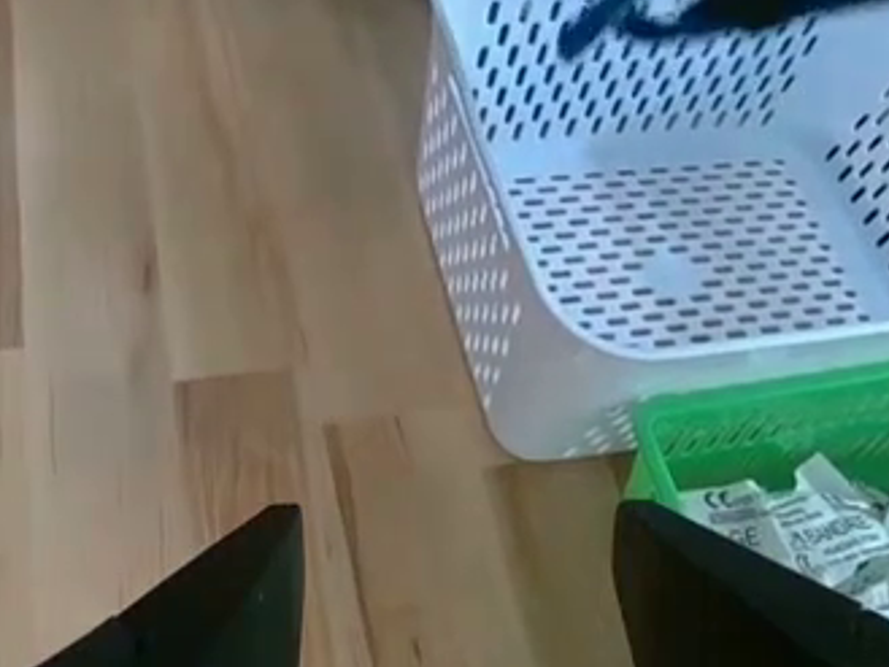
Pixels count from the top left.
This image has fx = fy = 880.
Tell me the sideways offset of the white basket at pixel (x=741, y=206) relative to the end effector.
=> right 12.9 cm
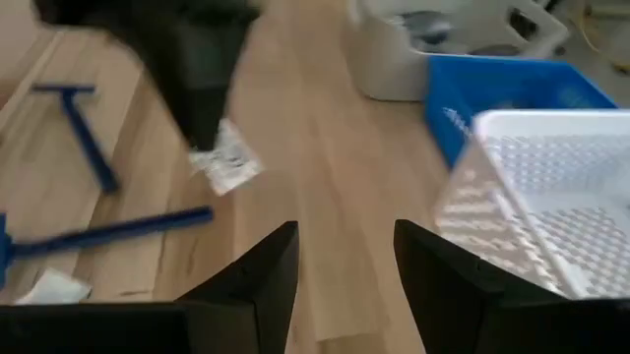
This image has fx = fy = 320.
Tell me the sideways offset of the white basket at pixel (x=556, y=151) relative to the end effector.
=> right 15.3 cm
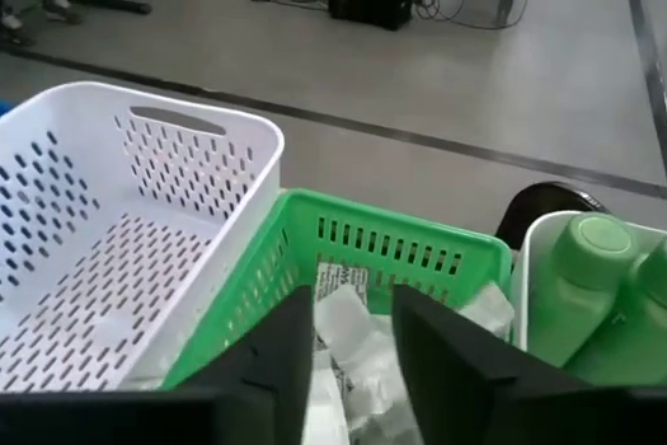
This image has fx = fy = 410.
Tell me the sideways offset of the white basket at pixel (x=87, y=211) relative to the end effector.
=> left 16.2 cm
